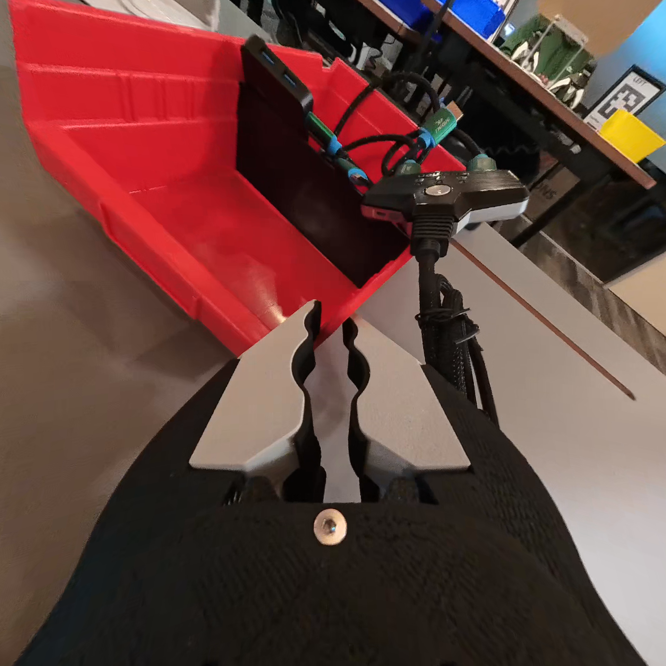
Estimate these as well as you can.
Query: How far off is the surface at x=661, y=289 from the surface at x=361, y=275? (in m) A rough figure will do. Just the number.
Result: 4.42
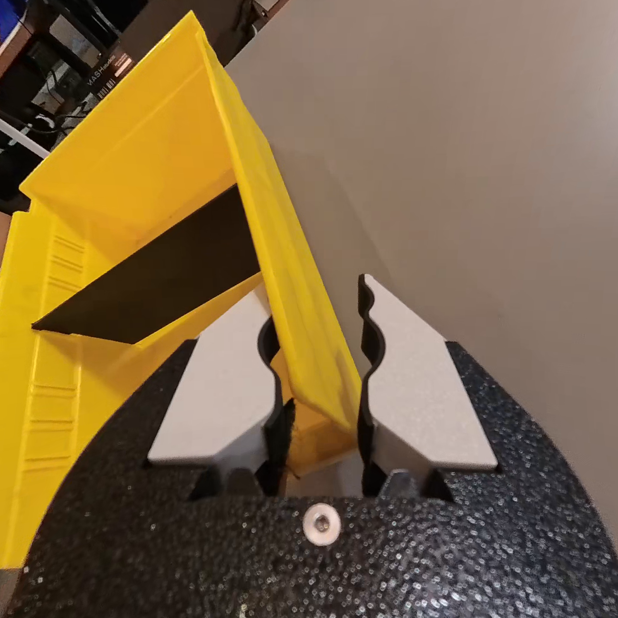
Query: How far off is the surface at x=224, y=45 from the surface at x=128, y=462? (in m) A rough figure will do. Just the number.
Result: 0.52
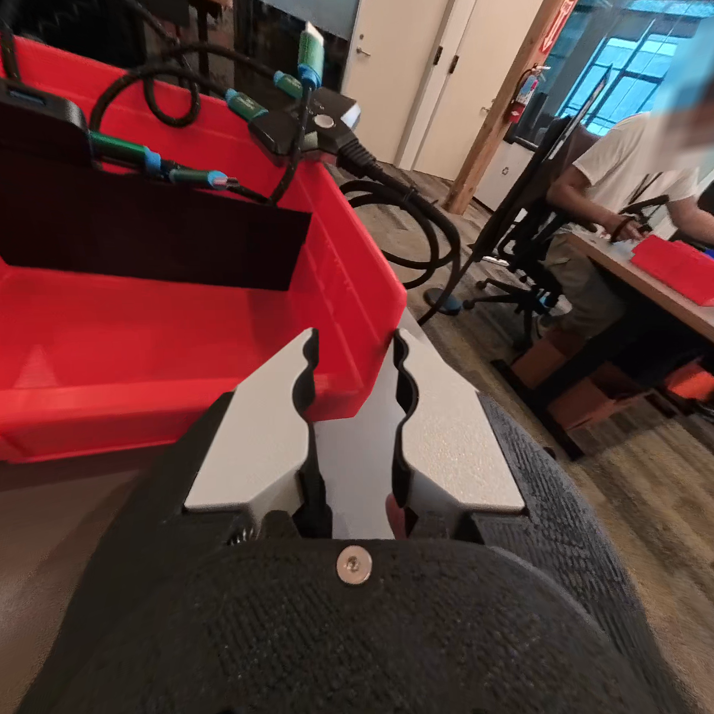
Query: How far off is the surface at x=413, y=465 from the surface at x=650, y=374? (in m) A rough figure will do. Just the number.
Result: 1.81
